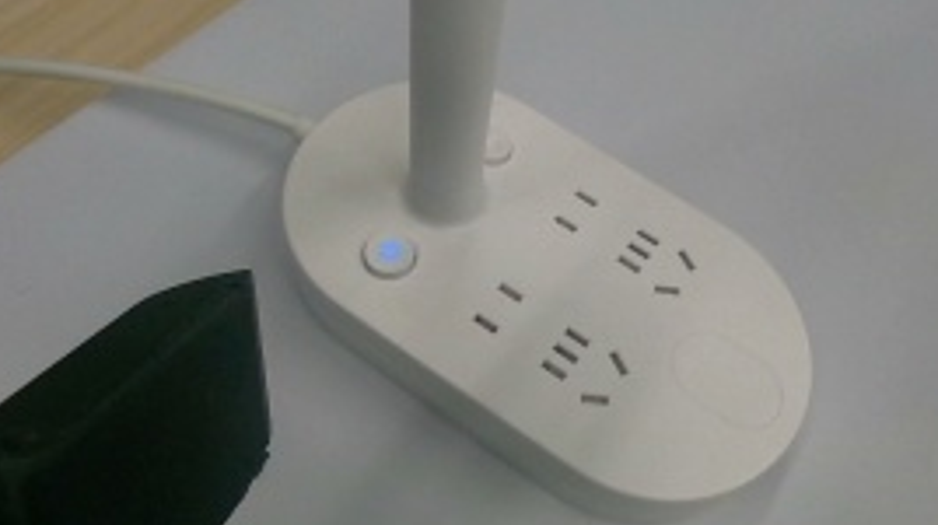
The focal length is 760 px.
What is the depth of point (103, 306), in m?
0.240
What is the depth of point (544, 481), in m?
0.227
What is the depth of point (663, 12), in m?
0.348
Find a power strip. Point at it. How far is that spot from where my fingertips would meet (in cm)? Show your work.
Where the fingertips would meet: at (614, 299), depth ≈ 11.4 cm
Power strip: at (582, 320), depth ≈ 22.9 cm
Forward = object depth - fingertip depth = 22.9 - 11.4 = 11.5 cm
Right of the fingertips ≈ 0.0 cm
Down from the fingertips ≈ 1.4 cm
Straight-line distance = sqrt(forward^2 + right^2 + down^2) = sqrt(11.5^2 + 0.0^2 + 1.4^2) = 11.6 cm
